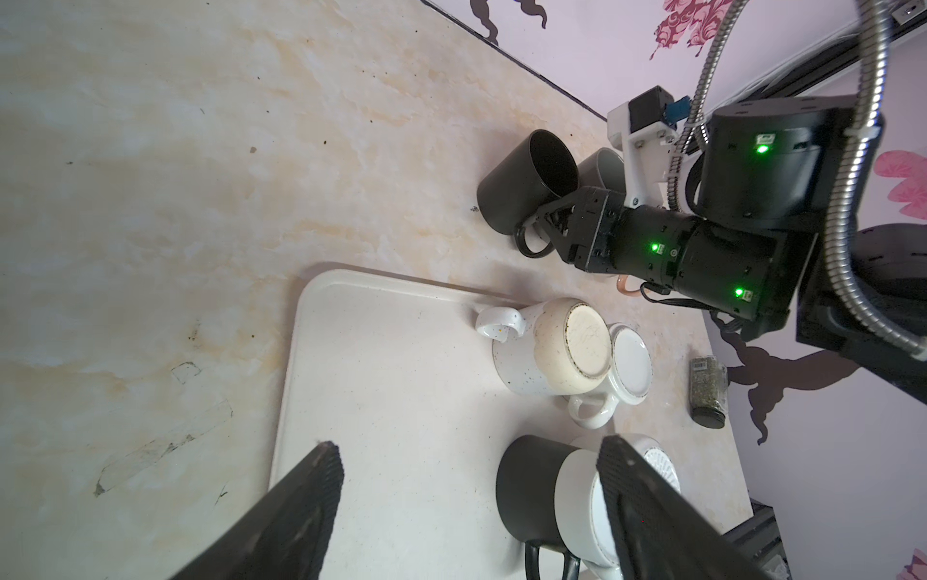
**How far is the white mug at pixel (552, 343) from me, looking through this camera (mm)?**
291

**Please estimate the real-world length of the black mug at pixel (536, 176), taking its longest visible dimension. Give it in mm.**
123

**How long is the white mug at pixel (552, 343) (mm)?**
118

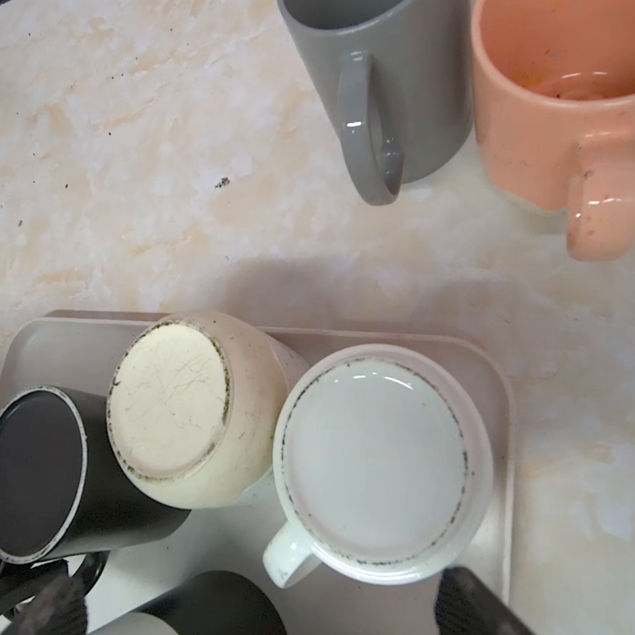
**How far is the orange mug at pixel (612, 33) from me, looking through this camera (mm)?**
216

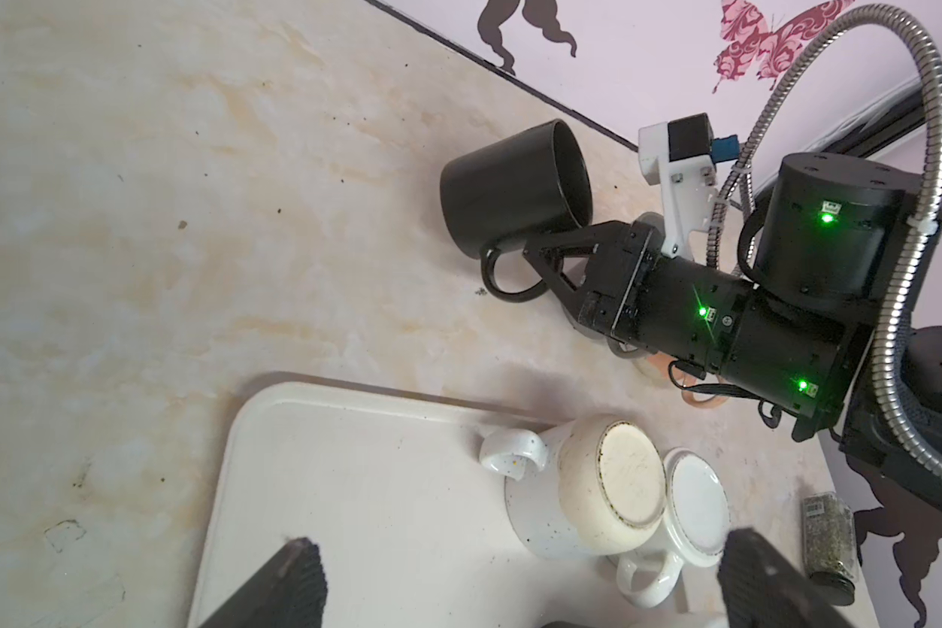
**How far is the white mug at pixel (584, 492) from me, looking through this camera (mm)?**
329

